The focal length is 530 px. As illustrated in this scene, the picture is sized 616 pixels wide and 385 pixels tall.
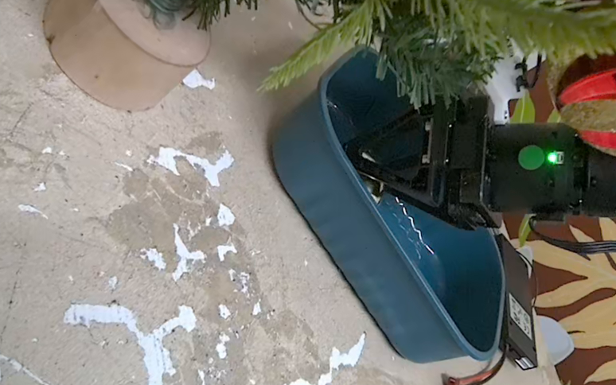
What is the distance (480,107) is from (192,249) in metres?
0.193

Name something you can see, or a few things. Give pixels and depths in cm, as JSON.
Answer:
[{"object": "tray", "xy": [362, 246], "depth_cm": 38.3}]

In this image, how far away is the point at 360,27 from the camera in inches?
6.90

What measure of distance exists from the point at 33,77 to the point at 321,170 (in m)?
0.179

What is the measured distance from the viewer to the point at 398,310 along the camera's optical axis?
396 mm

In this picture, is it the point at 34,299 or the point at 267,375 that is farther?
the point at 267,375

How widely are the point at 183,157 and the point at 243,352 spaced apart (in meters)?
0.118

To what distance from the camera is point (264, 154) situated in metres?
0.399

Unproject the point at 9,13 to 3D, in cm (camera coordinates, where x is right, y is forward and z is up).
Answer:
(-15.4, 28.5, 8.6)

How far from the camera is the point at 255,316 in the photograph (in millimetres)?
329

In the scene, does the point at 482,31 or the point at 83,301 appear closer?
the point at 482,31

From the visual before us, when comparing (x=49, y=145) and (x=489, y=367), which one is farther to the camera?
(x=489, y=367)

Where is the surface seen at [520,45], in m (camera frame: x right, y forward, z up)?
(0.054, 0.133, 0.034)

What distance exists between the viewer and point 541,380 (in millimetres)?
640

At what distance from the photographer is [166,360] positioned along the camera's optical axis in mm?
273

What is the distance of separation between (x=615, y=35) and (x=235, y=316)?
0.823 feet

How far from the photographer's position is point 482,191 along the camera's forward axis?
32.2 cm

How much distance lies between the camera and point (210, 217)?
33.5cm
